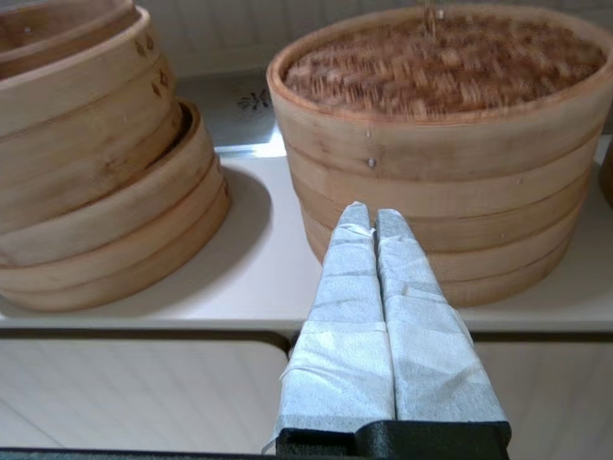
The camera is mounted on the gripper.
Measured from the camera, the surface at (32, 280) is 38 centimetres away.
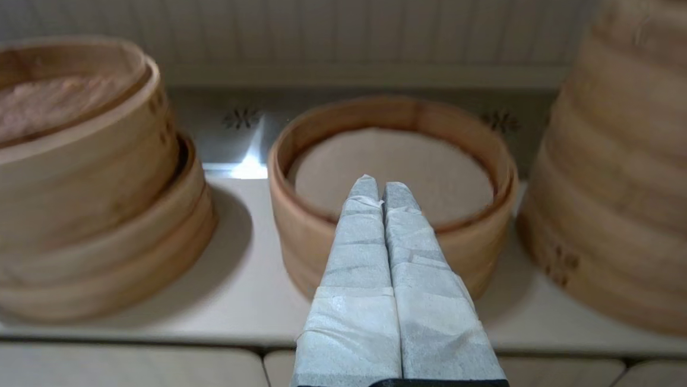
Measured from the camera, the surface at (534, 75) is 84 centimetres away.
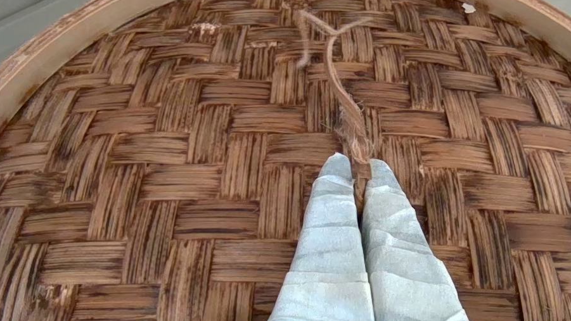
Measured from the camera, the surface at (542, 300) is 12 centimetres away.
